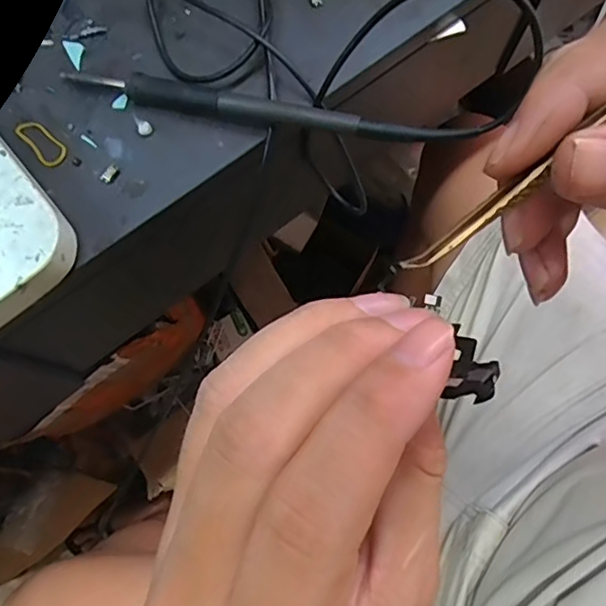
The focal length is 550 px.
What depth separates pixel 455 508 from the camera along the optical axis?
0.439 metres

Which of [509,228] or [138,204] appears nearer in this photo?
[509,228]

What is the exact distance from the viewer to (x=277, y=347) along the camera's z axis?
0.142 metres

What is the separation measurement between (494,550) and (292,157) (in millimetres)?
307

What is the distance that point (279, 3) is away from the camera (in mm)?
337

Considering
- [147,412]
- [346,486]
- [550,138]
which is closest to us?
[346,486]

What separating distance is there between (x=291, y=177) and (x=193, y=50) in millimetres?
105

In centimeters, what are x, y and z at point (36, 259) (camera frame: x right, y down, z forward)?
(-13.3, -2.2, 27.5)

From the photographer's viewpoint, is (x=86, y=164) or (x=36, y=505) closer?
(x=86, y=164)

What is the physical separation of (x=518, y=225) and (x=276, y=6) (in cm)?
25.2

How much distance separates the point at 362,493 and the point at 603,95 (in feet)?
0.389

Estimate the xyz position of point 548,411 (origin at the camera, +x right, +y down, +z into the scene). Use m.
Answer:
(0.201, 0.088, 0.449)

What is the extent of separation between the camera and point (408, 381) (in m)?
0.118

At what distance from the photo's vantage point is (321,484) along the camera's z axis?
0.110 meters

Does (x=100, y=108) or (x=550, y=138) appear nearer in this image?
(x=550, y=138)

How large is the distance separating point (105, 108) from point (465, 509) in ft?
1.246

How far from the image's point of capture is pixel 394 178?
2.814 feet

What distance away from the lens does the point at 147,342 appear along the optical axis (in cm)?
61.5

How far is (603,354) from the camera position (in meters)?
0.459

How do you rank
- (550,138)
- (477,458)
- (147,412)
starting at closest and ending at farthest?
(550,138)
(477,458)
(147,412)

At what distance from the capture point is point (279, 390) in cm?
12.7

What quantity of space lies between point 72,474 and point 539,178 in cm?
81.2

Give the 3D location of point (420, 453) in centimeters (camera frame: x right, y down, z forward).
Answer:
(3.1, 4.0, 14.5)
